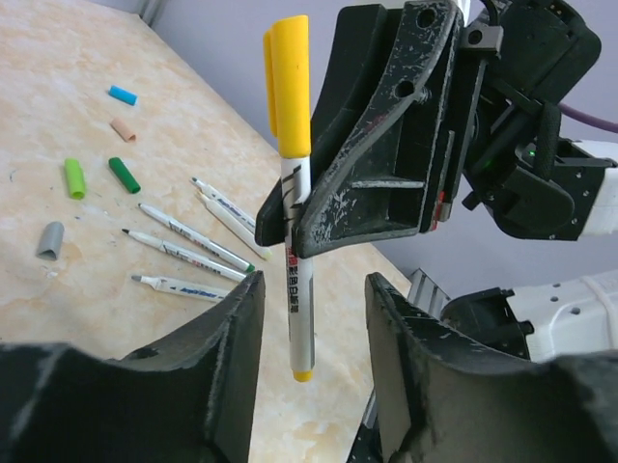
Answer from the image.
Using depth, how far is the surface at (83, 54) from the pen at (297, 290) (inches)?
20.8
For the log: distance between the yellow cap at (291, 87) and the blue cap at (122, 95) (inches)?
17.6
How much distance separates the camera from the surface at (459, 77) (inches)?
6.8
Figure out whether the yellow cap at (291, 87) or the blue cap at (122, 95) is nearer the camera.
yellow cap
